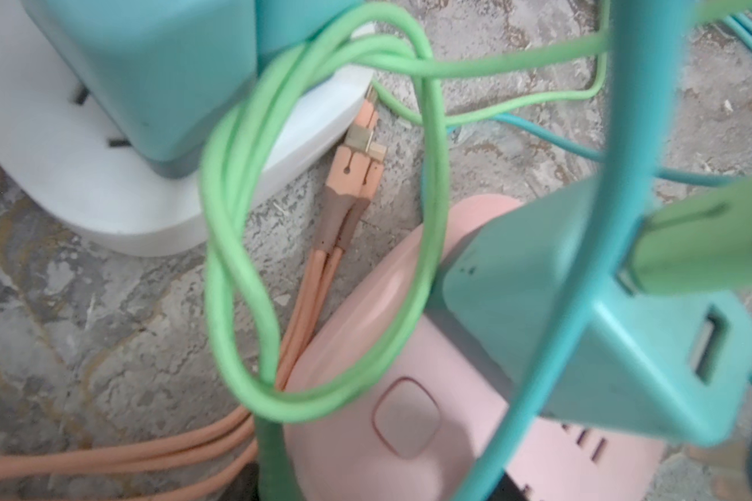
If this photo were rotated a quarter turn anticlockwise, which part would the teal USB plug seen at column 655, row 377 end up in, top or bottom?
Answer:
top
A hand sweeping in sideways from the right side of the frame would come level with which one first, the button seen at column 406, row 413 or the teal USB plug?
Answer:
the teal USB plug
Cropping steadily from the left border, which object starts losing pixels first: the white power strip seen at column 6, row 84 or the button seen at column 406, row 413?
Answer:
the white power strip
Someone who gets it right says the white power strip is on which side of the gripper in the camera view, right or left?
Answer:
left
